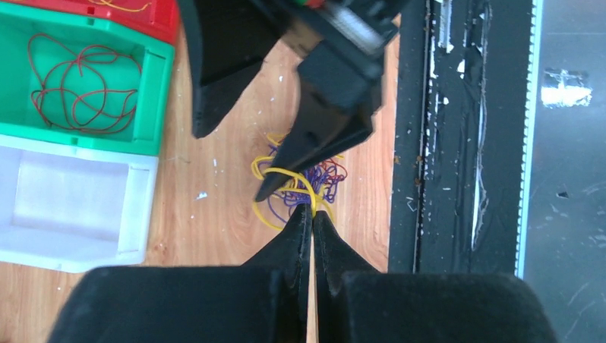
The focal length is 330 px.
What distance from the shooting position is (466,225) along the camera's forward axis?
38.9cm

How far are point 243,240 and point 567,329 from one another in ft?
1.363

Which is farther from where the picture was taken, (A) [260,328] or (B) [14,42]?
(B) [14,42]

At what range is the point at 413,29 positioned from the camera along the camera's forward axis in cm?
38.5

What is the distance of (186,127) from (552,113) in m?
0.436

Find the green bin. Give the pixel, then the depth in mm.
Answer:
(157,94), 353 mm

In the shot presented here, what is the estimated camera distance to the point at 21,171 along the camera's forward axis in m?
0.393

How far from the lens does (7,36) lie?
350 mm

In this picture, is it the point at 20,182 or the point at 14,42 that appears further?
the point at 20,182

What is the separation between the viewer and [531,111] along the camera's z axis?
38.0 centimetres

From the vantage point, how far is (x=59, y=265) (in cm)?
31.9

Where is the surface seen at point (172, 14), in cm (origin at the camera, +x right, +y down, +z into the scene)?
(-13.8, -16.6, 35.1)

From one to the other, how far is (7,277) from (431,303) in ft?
1.743

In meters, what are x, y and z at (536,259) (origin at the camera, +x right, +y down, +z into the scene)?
(0.286, 0.107, 0.387)

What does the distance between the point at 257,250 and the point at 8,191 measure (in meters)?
0.292

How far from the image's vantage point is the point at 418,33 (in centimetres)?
38.5

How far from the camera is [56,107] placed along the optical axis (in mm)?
387
